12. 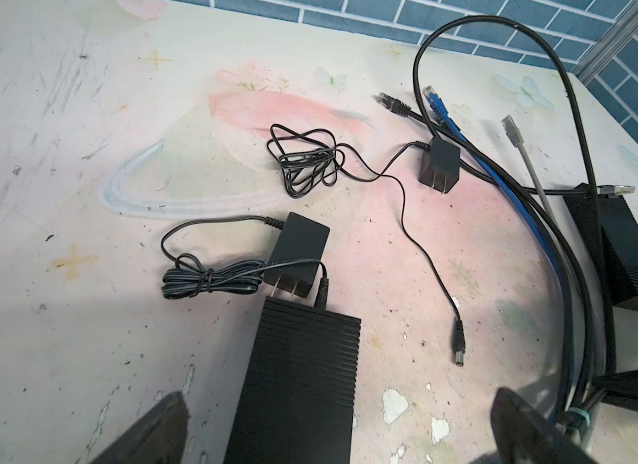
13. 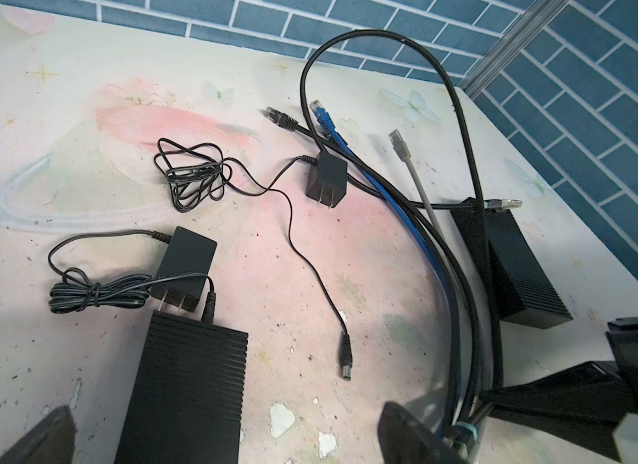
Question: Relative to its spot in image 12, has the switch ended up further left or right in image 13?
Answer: left

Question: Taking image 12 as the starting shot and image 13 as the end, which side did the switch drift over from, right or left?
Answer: right

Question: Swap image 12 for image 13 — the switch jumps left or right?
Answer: left

